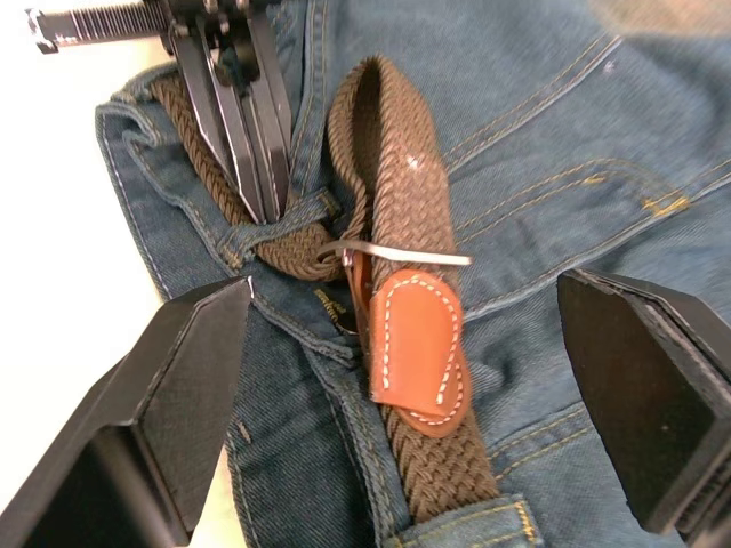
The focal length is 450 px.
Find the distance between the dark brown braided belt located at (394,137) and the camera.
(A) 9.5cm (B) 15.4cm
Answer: B
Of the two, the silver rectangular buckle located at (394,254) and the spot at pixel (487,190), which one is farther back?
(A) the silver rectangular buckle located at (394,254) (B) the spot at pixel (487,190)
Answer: B
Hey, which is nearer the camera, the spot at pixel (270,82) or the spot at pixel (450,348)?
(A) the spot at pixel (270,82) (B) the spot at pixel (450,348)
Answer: B
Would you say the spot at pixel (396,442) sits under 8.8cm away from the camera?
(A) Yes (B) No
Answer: B
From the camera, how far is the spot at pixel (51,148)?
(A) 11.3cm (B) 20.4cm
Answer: B
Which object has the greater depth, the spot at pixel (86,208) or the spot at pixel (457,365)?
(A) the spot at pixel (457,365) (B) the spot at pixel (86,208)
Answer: B
